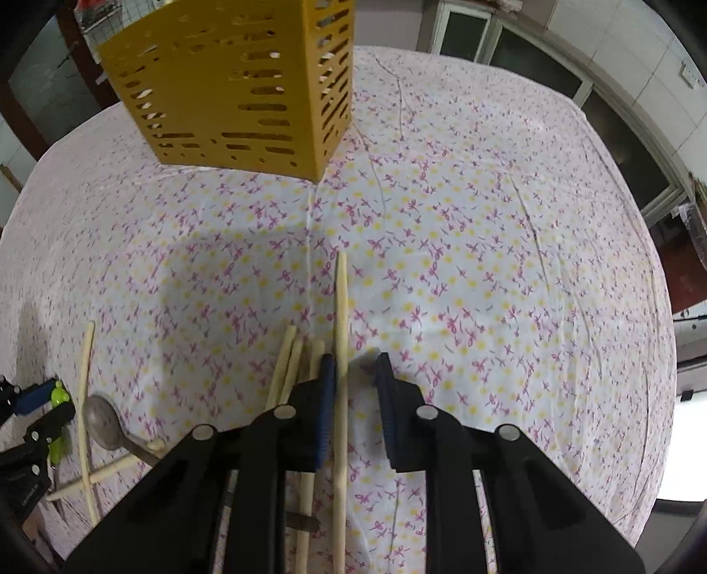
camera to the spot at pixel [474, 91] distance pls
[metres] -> 0.207
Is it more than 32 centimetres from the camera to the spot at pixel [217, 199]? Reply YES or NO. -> NO
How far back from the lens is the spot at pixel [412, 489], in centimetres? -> 10.6
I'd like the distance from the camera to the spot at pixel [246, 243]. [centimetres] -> 14.6
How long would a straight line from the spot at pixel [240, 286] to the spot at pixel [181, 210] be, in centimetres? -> 7.9
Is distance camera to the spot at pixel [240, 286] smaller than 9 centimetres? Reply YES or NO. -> NO
